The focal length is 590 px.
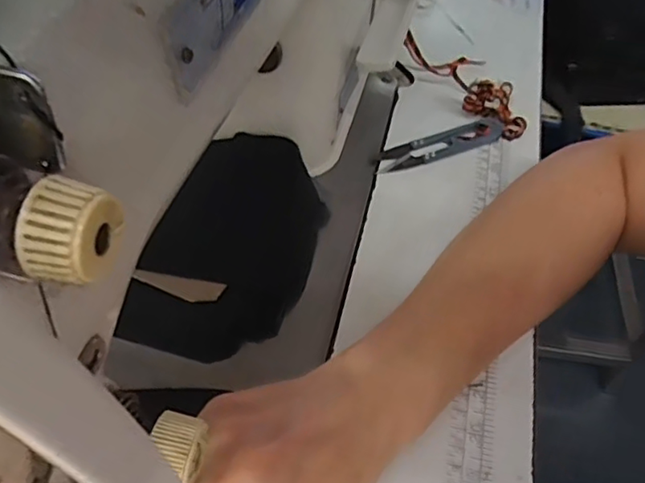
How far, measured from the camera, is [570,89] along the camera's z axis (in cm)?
60.2

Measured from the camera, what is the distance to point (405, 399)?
0.821ft

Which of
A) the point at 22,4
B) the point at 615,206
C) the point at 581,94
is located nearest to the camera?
the point at 22,4

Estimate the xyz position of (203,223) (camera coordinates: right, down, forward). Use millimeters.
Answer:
(-65, -9, 336)

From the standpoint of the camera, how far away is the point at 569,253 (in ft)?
0.987

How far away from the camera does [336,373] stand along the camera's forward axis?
10.01 inches

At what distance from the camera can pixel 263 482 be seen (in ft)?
0.665

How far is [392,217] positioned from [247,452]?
0.205m

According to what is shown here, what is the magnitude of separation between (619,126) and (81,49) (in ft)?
2.030

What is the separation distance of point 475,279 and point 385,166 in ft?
0.457

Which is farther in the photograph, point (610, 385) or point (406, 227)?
point (610, 385)

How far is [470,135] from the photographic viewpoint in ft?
1.400

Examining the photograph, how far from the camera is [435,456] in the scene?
0.280 metres

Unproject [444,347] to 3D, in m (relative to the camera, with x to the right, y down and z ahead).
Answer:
(0.055, 0.048, 0.261)

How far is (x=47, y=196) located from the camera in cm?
8.3

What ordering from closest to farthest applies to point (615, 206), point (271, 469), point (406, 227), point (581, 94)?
point (271, 469), point (615, 206), point (406, 227), point (581, 94)

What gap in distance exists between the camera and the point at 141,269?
30.9 centimetres

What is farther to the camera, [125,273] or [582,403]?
[582,403]

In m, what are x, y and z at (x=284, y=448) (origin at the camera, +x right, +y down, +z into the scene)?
(-0.014, 0.077, 0.214)

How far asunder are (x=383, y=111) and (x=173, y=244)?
220 millimetres

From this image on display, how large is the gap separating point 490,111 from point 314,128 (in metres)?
0.146

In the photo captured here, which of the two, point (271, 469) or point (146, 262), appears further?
point (146, 262)

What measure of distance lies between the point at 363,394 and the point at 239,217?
145 mm
